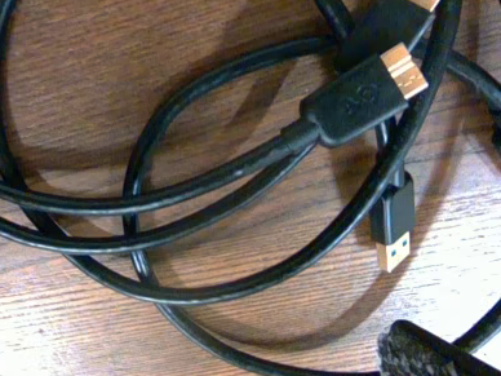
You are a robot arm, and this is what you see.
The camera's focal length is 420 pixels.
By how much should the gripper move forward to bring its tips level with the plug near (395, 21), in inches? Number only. 1.4
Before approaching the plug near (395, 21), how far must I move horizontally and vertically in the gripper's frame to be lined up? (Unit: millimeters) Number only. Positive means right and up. 49, 65
